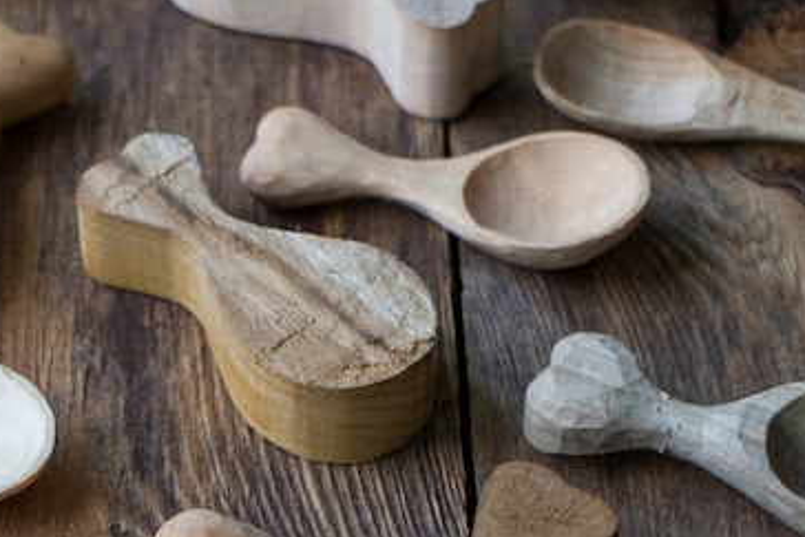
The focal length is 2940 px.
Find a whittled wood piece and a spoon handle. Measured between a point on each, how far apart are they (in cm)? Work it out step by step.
Whittled wood piece: pixel (467, 191), depth ~ 74.6 cm
Spoon handle: pixel (5, 80), depth ~ 76.6 cm
Difference in the image plane ~ 12.3 cm
Depth difference = 76.6 - 74.6 = 2.0 cm
Straight-line distance = sqrt(difference in the image plane**2 + depth difference**2) = sqrt(12.3**2 + 2.0**2) = 12.5 cm
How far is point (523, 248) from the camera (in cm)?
73.1
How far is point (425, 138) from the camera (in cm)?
77.6
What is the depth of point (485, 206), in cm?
74.8
